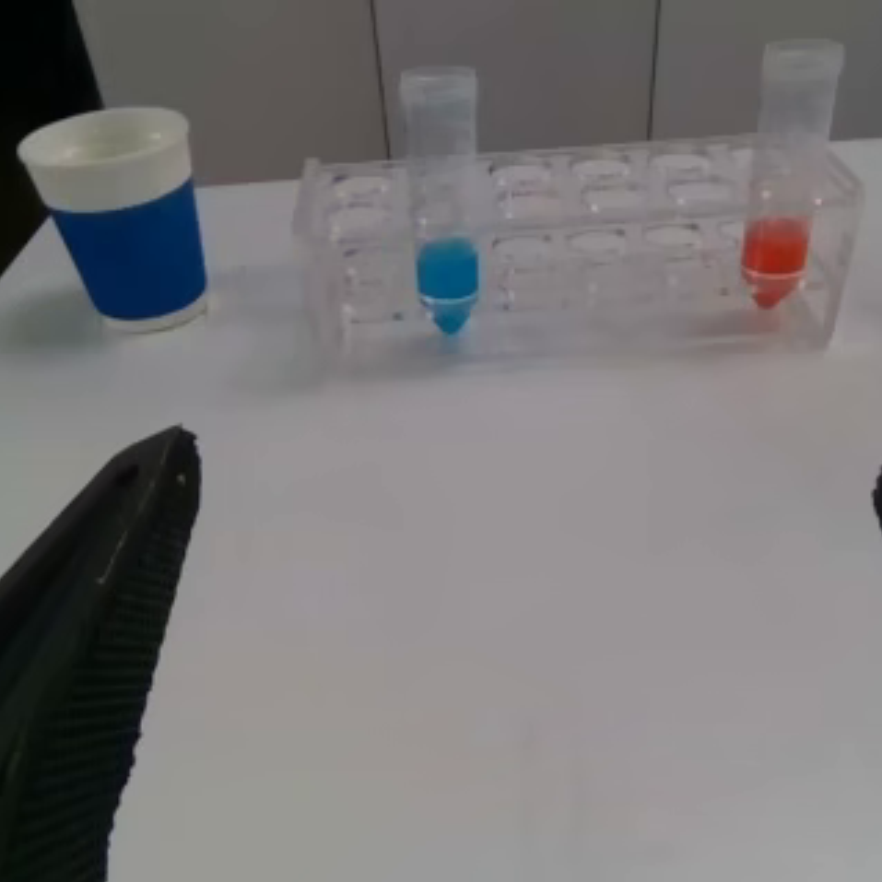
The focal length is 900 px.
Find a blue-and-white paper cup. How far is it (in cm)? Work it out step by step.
Position in the image: (117, 203)
Endpoints: (99, 113), (126, 327)
Size in pixels = sqrt((126 - 99)^2 + (327 - 113)^2) = 216 px
Actual size: about 10.6 cm
Distance = focal length * actual size / size in pixels = 900 * 10.6 / 216 = 44.2 cm
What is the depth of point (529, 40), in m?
1.268
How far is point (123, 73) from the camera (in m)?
1.102
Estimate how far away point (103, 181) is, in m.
0.398
